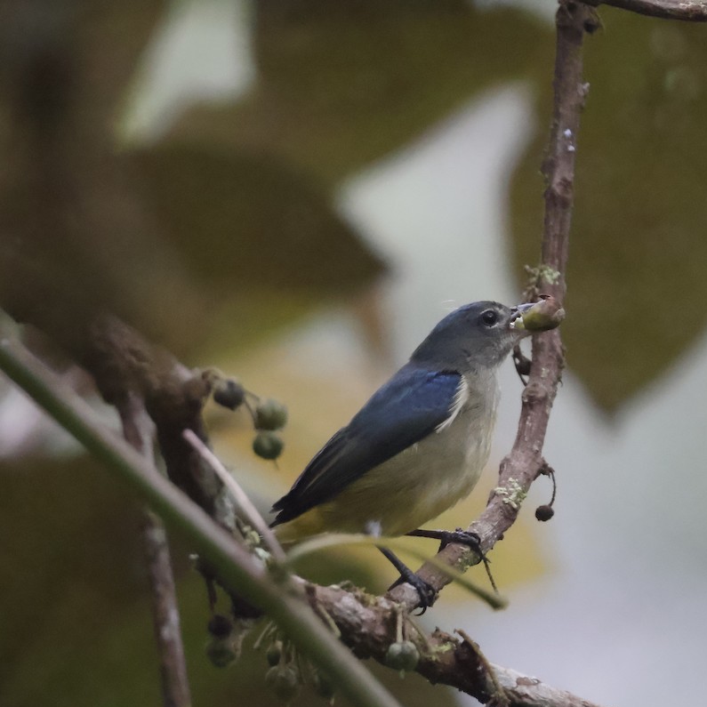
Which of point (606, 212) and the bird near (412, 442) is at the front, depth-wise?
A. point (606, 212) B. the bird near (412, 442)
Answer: A
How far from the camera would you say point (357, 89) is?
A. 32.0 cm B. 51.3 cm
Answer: A
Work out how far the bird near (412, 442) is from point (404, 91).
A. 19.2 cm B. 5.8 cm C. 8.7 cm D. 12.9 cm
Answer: D
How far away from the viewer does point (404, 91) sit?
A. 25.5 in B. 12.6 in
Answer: B
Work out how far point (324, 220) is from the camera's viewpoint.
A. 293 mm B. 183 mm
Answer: A
